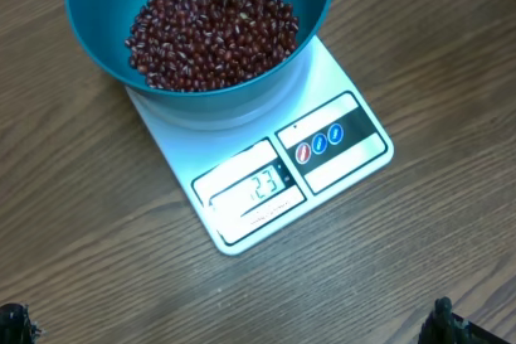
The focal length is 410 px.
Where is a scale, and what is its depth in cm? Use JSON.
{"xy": [262, 163], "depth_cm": 30.6}
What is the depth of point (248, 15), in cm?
30.1
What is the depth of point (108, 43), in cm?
29.1
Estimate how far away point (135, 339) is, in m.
0.299
